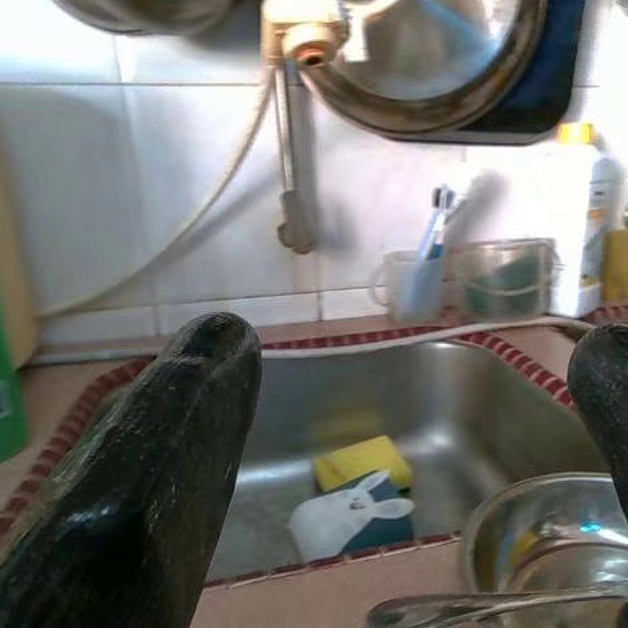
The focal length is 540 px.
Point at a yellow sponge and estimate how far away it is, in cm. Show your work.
Location: (372, 454)
Opposite edges: (313, 464), (406, 462)
Size in pixels = √((406 − 313)² + (464 − 462)²) = 93 px
True size ≈ 10.2 cm
Depth = focal length × true size / size in pixels = 540 × 10.2 / 93 = 59.2 cm
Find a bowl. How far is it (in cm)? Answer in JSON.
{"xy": [555, 533], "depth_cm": 27.7}
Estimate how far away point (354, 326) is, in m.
0.653
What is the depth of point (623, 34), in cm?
68.3
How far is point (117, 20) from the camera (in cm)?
52.6
